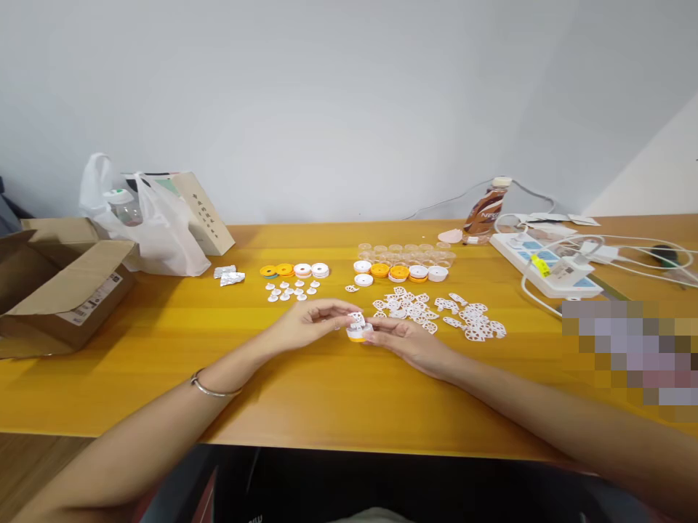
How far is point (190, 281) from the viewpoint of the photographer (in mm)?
446

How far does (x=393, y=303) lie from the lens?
0.381 meters

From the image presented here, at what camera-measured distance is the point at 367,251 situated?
0.484m

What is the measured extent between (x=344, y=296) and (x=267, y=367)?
179mm

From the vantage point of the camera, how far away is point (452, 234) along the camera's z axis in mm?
564

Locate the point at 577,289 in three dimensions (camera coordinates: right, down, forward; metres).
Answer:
(0.355, 0.059, 0.385)

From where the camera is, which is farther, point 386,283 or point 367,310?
point 386,283

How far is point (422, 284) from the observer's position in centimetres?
42.8

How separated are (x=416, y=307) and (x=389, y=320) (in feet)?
0.306

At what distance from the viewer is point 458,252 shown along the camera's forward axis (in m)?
0.523

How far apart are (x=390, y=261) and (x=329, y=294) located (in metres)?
0.161

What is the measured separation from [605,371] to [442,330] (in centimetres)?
16.0

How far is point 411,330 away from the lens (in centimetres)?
28.2

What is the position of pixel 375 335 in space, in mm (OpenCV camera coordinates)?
(30, 113, 267)

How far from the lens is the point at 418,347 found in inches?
10.20

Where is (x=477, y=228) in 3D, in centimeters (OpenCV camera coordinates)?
(30.4, -10.3, 56.8)

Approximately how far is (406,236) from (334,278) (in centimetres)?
24.8

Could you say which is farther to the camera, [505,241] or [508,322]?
[505,241]

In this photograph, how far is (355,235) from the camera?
58.2 cm

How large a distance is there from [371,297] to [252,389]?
237 mm

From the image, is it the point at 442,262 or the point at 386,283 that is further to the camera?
the point at 442,262
